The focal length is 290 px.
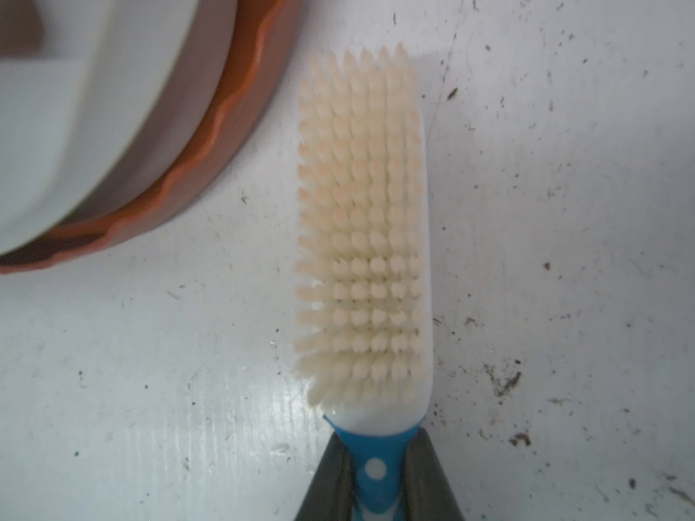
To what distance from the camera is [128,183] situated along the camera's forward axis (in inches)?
3.52

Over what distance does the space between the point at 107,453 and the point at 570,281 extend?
0.588 feet

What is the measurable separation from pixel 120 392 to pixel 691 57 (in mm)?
225

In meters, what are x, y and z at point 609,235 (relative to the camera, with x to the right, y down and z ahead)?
(0.085, -0.007, 0.091)

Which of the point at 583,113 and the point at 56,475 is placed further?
the point at 56,475

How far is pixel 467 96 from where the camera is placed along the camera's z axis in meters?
0.100

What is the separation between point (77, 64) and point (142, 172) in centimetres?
2.6

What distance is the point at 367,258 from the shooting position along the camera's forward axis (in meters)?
0.085

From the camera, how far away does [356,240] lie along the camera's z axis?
0.083 m

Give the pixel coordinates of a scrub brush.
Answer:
(362, 226)

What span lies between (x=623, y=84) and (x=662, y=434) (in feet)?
0.345

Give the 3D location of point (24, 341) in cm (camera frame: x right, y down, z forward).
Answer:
(-12.9, 3.1, 12.1)

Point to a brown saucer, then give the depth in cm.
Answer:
[212, 135], 8.8 cm

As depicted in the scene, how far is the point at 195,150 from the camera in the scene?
3.81 inches

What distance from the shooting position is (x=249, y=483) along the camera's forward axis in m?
0.104

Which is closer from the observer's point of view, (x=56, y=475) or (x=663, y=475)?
(x=663, y=475)

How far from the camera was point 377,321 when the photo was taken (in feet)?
0.264

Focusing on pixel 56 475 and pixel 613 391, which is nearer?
pixel 613 391

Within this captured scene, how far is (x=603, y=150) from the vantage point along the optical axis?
0.093 m
